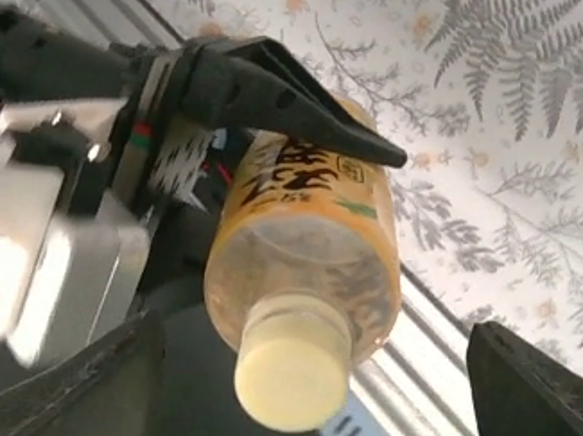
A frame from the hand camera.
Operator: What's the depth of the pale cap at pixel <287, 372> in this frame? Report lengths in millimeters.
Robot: 179mm or so.
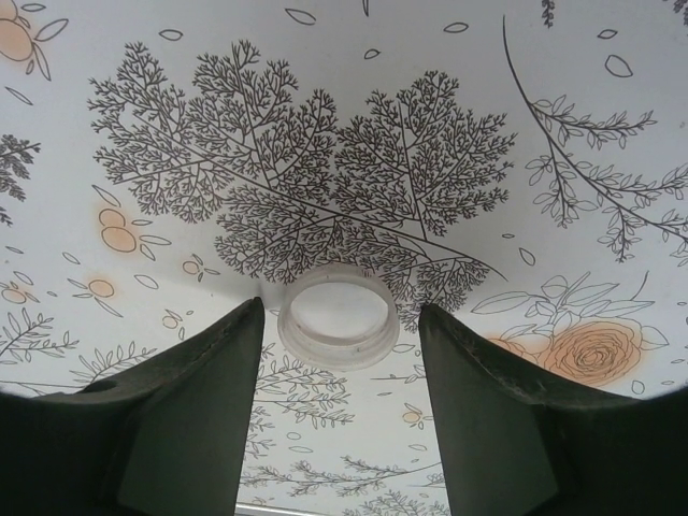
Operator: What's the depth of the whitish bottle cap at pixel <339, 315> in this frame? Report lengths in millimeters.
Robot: 156mm or so.
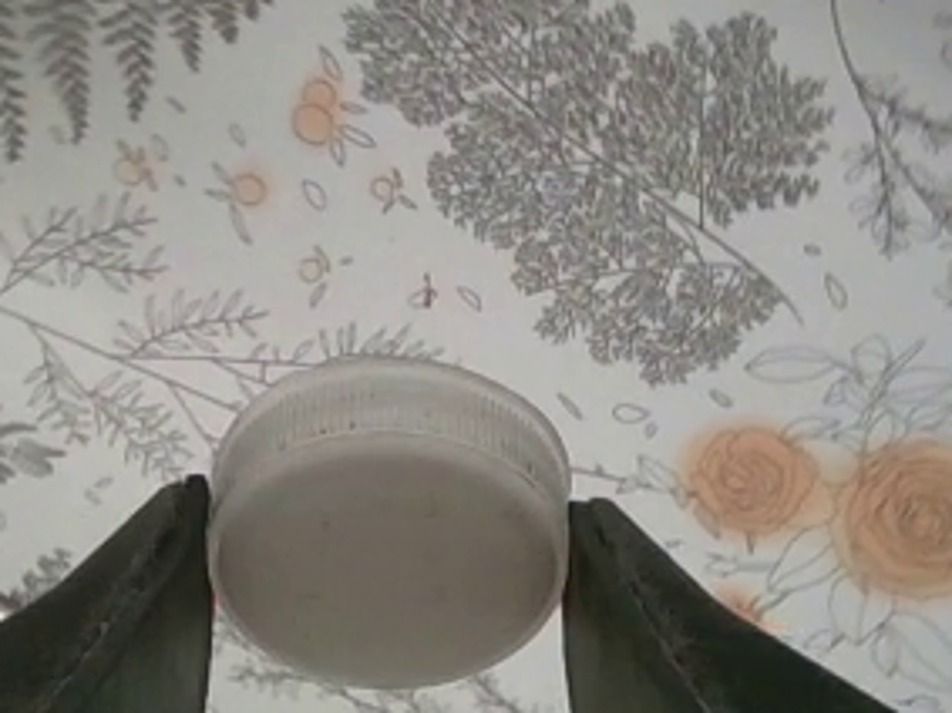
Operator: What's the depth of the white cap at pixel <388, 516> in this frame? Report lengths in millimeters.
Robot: 136mm or so.
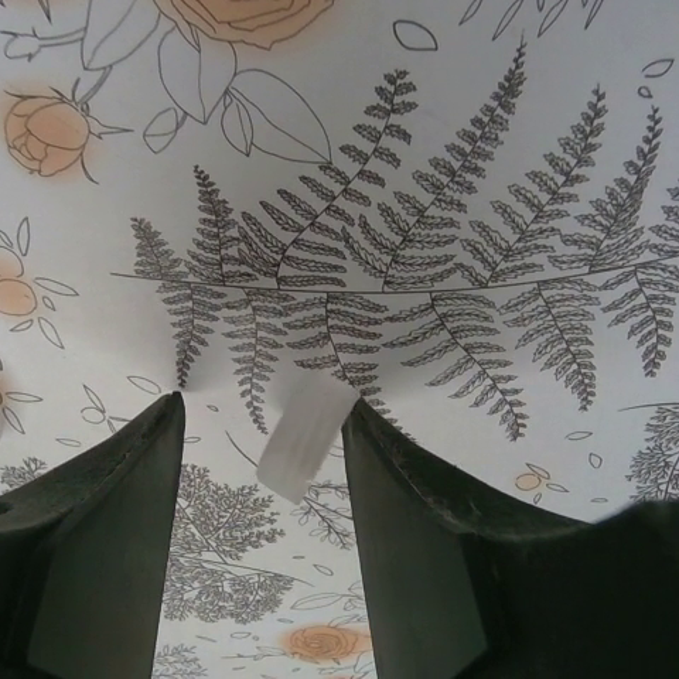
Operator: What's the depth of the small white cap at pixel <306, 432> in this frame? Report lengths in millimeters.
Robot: 150mm or so.
